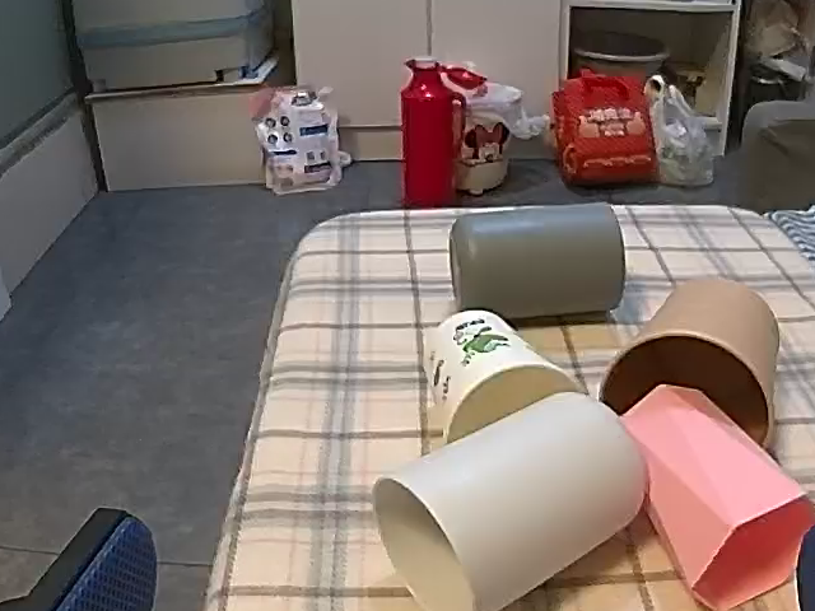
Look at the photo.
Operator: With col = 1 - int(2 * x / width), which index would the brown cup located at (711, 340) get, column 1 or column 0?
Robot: column 0
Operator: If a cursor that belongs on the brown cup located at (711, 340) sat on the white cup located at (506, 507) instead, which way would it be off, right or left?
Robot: left
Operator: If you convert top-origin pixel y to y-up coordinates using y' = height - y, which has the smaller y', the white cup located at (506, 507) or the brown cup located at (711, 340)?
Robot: the white cup
